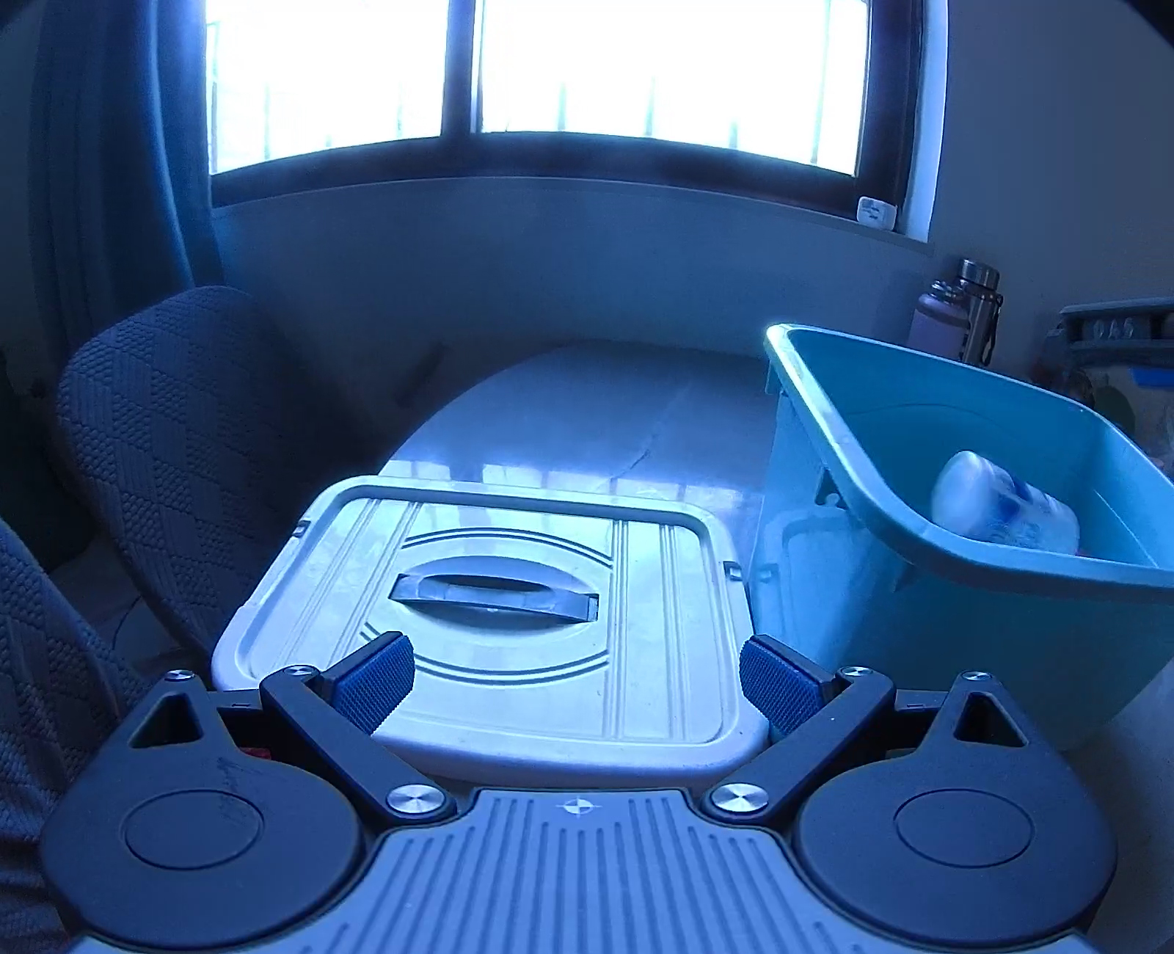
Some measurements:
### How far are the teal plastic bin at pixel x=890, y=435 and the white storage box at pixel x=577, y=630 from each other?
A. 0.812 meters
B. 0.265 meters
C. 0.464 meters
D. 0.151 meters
B

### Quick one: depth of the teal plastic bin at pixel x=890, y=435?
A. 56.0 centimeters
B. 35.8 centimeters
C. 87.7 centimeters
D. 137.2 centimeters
B

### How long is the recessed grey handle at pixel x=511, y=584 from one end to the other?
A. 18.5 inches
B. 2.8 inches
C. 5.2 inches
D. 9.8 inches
C

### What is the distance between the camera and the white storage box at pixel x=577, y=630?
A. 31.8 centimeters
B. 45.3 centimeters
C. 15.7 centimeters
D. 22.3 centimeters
A

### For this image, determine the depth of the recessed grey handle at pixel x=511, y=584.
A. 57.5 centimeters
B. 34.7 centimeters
B

